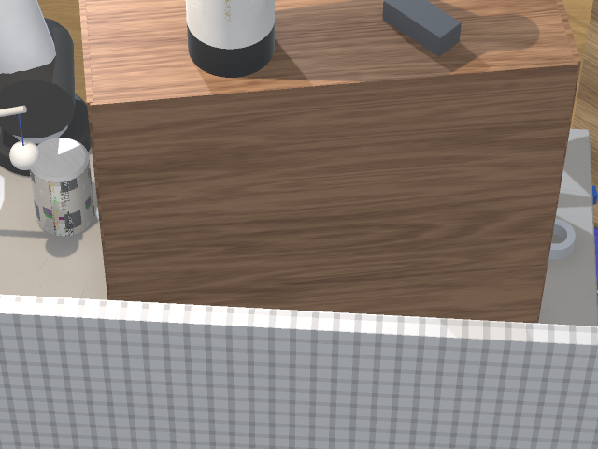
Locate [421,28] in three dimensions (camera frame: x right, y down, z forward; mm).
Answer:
(124, -197, 1977)

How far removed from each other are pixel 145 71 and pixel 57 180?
448 mm

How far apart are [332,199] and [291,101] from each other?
0.16 m

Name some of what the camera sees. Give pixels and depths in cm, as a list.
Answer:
- block (423, 23): 197.7 cm
- ball (24, 155): 227.1 cm

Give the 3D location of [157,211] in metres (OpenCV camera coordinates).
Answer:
(-0.149, -0.013, 2.070)

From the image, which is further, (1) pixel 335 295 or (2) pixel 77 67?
(2) pixel 77 67

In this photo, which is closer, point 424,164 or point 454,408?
point 454,408

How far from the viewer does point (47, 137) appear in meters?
2.52

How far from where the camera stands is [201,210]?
2.08 metres

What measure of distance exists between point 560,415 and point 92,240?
91.8cm

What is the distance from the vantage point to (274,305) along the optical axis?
2215mm

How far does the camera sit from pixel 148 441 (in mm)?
1763

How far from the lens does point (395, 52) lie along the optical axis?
1988 mm

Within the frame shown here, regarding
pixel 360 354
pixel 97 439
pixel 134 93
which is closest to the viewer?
pixel 360 354

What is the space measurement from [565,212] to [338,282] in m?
0.43

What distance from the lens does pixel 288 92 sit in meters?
1.96

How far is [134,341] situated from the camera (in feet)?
5.42

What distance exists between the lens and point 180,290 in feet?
7.13
